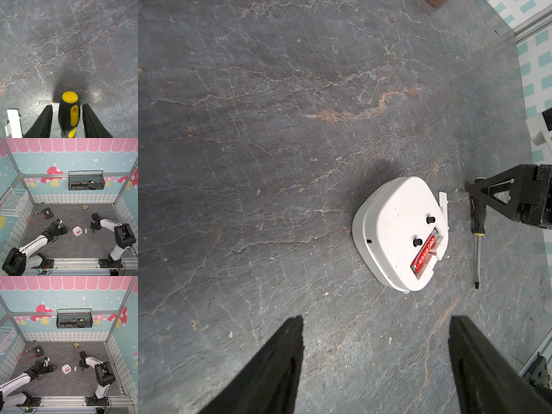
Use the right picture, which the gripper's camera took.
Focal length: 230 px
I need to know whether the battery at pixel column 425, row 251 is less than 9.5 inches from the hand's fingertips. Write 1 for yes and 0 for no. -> 1
